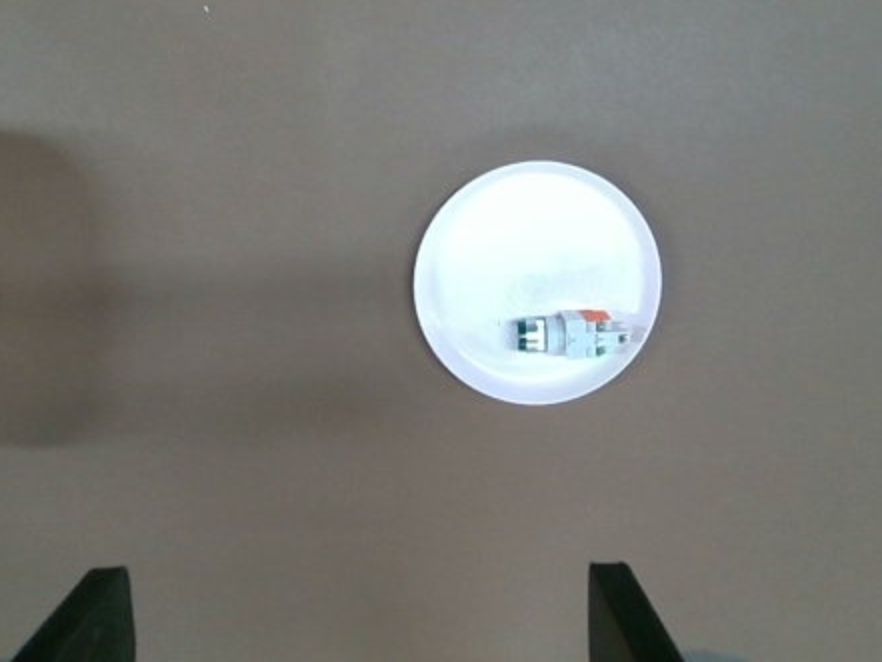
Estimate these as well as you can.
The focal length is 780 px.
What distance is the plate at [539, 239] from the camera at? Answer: 58.2 cm
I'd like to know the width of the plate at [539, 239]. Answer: 18.3 cm
